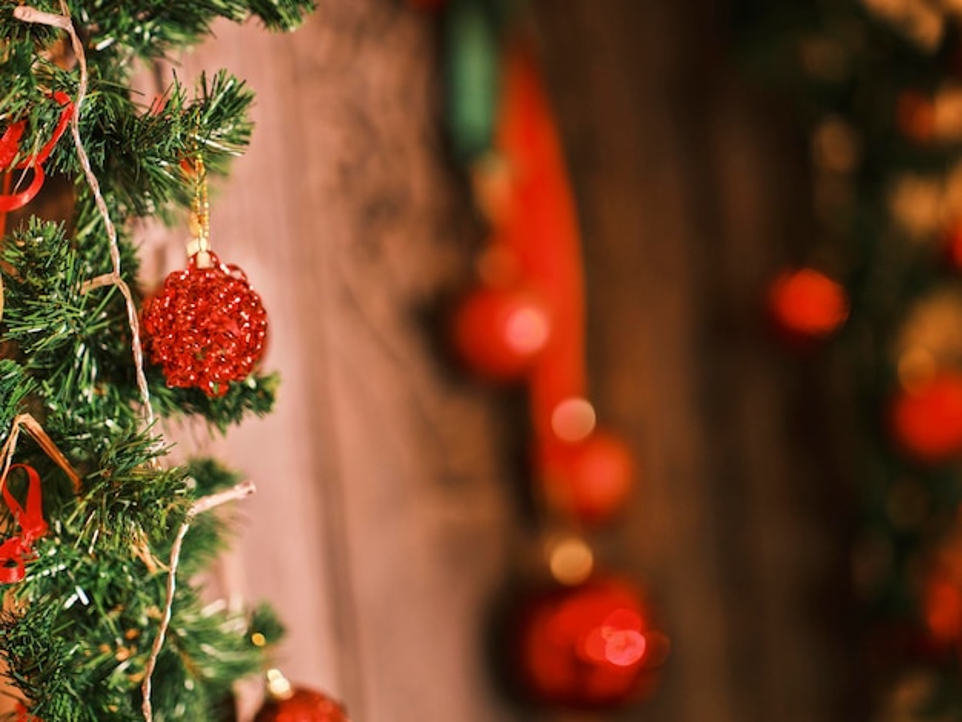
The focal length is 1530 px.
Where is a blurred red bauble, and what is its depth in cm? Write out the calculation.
Pixel: (587, 645)
Opposite edges: (517, 652), (666, 641)
Size in the image = √((666 - 517)² + (652 - 641)²) = 149 px
Physical size ≈ 8.0 cm
Depth = focal length × physical size / size in the image = 1530 × 8.0 / 149 = 82.1 cm
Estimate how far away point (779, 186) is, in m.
1.007
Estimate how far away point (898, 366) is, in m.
0.957
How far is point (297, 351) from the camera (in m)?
0.793
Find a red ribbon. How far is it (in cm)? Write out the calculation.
Pixel: (543, 237)
Opposite edges: (518, 43), (564, 443)
Size in the image = √((564 - 518)² + (443 - 43)²) = 403 px
Physical size ≈ 23.1 cm
Depth = focal length × physical size / size in the image = 1530 × 23.1 / 403 = 87.7 cm
